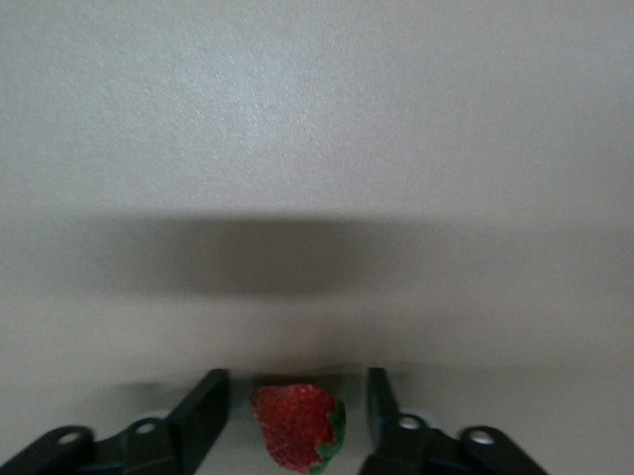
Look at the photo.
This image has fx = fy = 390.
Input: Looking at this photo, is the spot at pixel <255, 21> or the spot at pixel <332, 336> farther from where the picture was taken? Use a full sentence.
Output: Comparing the spot at pixel <332, 336> and the spot at pixel <255, 21>, the more distant object is the spot at pixel <332, 336>.
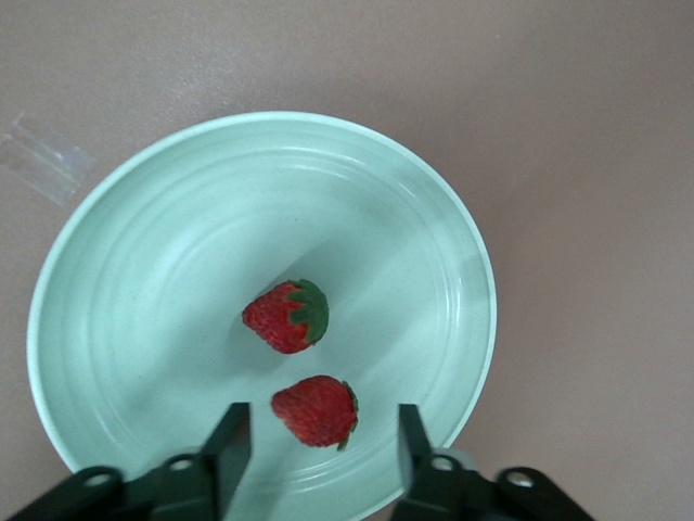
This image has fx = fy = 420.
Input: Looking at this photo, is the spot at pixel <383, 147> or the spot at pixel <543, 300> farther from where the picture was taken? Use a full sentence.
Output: Comparing the spot at pixel <543, 300> and the spot at pixel <383, 147>, the more distant object is the spot at pixel <543, 300>.
